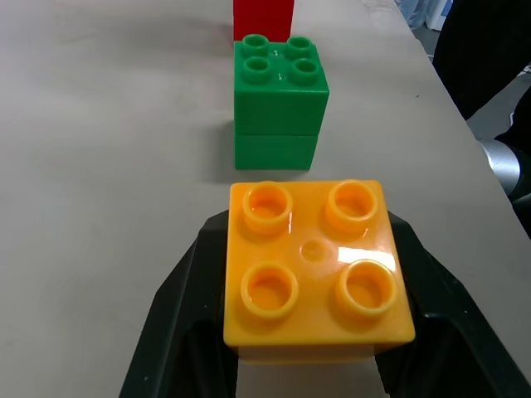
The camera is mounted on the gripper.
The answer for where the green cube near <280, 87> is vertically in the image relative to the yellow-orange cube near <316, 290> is up.
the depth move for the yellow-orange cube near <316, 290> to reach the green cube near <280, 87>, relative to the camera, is farther
